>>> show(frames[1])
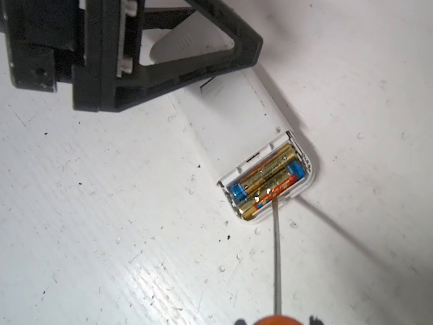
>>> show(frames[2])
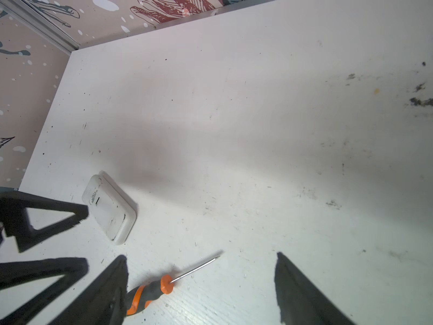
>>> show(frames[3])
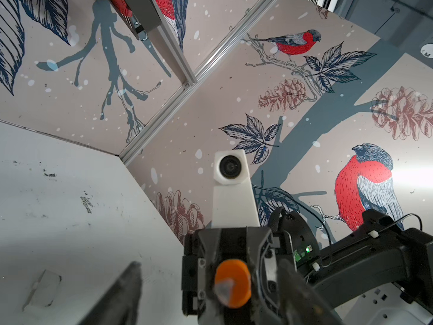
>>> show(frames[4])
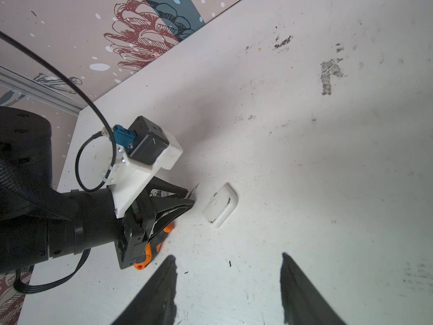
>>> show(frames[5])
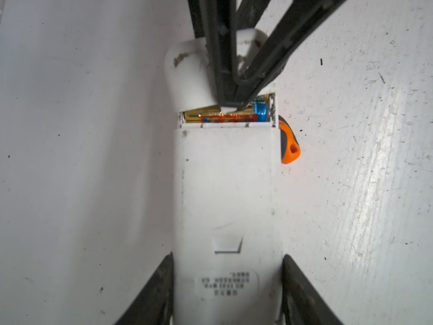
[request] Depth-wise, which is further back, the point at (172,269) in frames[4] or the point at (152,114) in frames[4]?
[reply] The point at (152,114) in frames[4].
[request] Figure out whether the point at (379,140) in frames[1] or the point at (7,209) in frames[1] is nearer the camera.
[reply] The point at (379,140) in frames[1].
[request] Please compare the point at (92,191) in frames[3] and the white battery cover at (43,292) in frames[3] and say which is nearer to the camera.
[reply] The white battery cover at (43,292) in frames[3].
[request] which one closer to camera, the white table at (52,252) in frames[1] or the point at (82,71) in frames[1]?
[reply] The point at (82,71) in frames[1].
